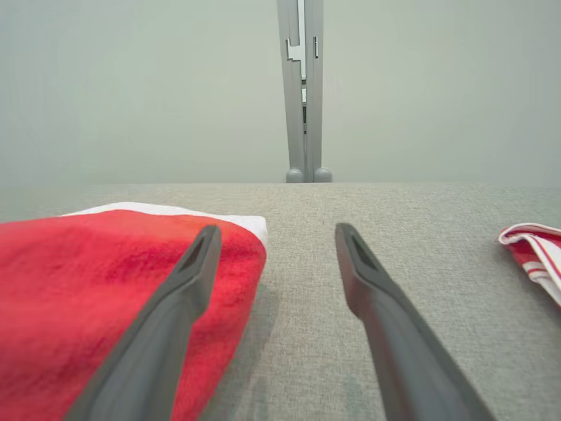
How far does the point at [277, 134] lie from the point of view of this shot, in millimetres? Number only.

621

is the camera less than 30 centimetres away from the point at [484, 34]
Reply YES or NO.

NO

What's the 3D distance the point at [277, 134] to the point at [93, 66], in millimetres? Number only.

420

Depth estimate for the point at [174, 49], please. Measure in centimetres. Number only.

54.8

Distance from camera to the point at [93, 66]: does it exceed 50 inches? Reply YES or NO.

NO

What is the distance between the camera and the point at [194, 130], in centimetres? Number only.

63.8

